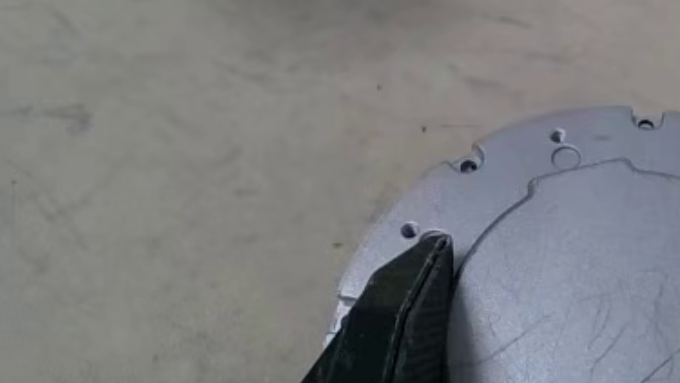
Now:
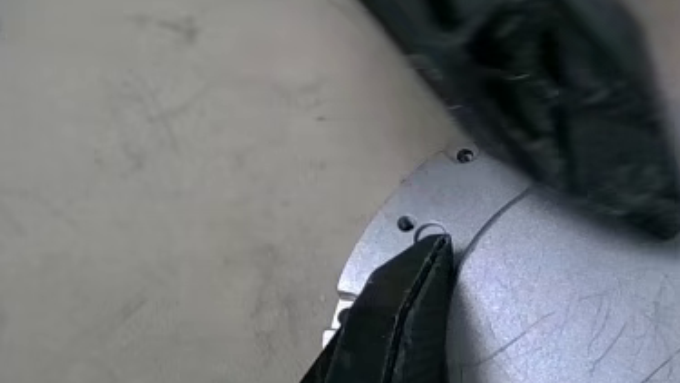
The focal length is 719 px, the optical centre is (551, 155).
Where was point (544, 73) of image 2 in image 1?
moved
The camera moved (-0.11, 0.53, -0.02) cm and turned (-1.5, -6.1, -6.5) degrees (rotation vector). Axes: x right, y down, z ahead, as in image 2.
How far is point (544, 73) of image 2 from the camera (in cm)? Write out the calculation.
Match in image 1: it moved, so can't triangulate
Estimated depth ≈ 9.1 cm
